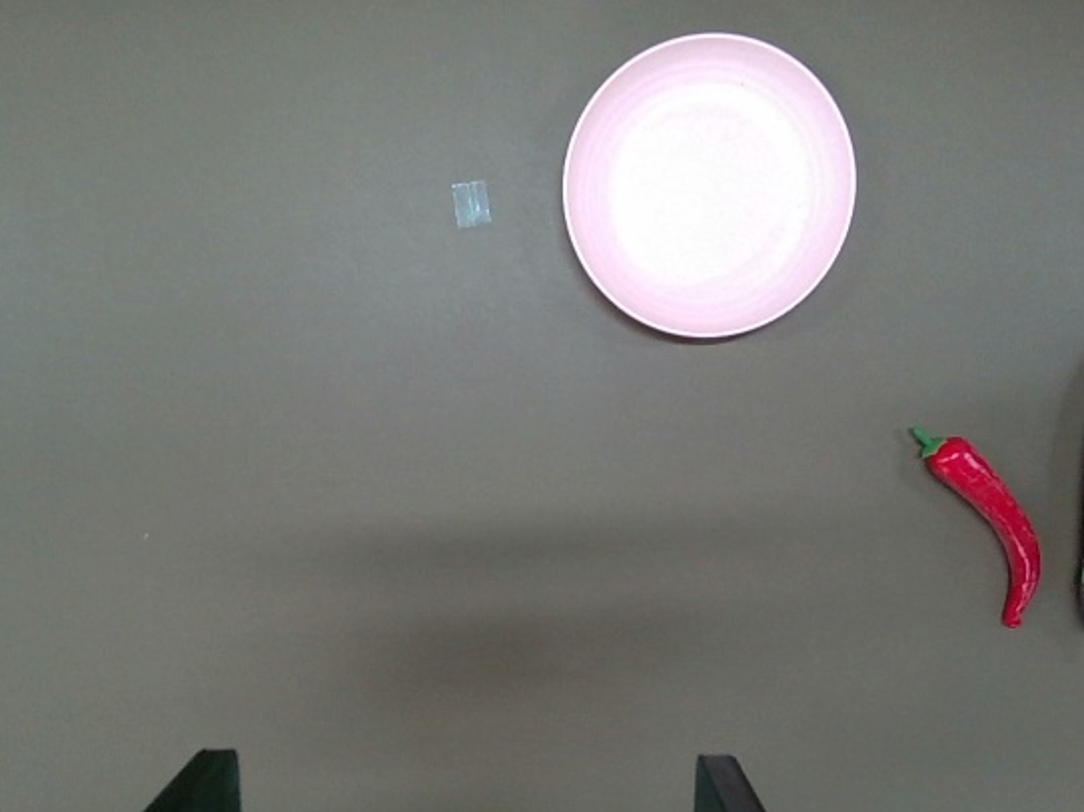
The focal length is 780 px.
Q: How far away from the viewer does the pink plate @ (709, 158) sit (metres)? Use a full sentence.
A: The pink plate @ (709, 158) has a depth from the camera of 0.533 metres.
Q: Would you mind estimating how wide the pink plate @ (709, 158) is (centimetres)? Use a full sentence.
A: The span of the pink plate @ (709, 158) from edge to edge is 19.9 centimetres.
